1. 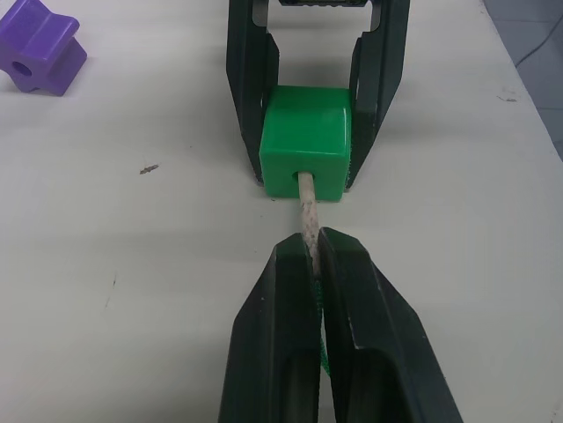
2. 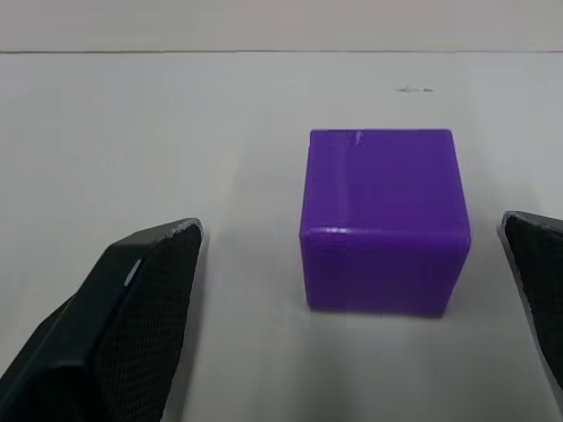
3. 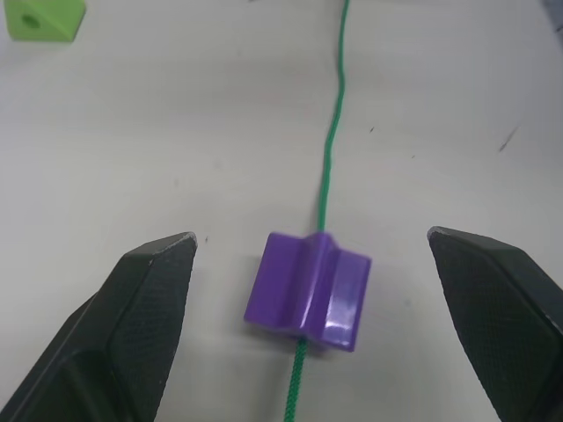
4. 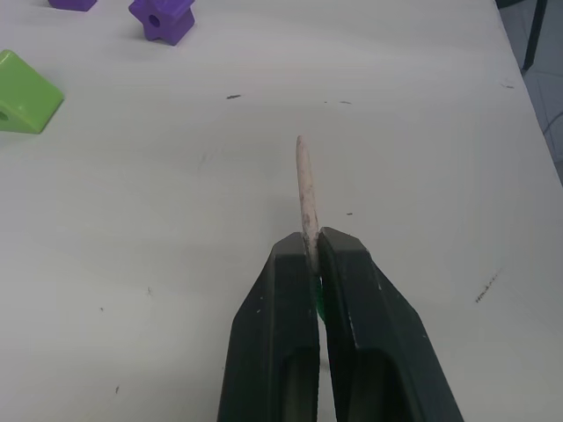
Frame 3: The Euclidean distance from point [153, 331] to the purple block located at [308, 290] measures 4 centimeters.
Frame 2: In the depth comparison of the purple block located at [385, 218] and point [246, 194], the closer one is the purple block located at [385, 218].
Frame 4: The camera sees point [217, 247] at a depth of 14 centimeters.
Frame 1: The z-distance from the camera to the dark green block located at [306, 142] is 11 centimeters.
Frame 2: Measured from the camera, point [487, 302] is 10 centimeters away.
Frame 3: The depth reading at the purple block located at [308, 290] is 9 centimeters.
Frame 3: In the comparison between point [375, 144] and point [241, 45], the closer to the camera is point [375, 144].
